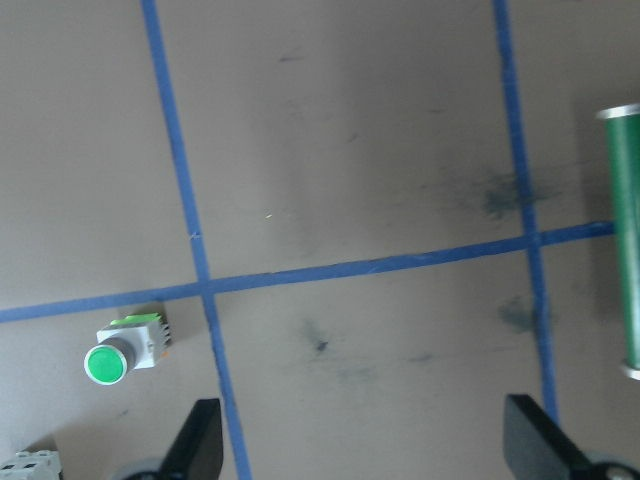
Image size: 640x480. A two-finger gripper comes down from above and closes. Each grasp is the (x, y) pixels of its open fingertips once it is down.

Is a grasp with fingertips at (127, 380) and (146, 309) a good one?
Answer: Yes

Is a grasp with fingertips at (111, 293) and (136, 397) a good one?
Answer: Yes

